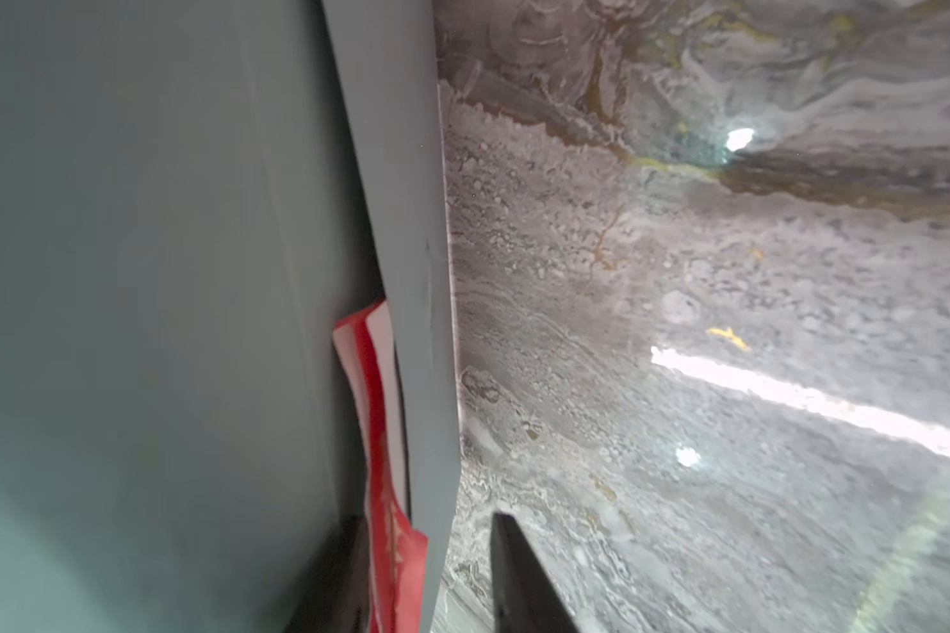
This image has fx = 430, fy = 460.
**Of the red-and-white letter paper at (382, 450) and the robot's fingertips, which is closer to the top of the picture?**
The red-and-white letter paper at (382, 450).

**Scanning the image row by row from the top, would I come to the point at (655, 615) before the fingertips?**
No.

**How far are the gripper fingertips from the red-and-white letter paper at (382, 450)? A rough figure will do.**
0.02 m.

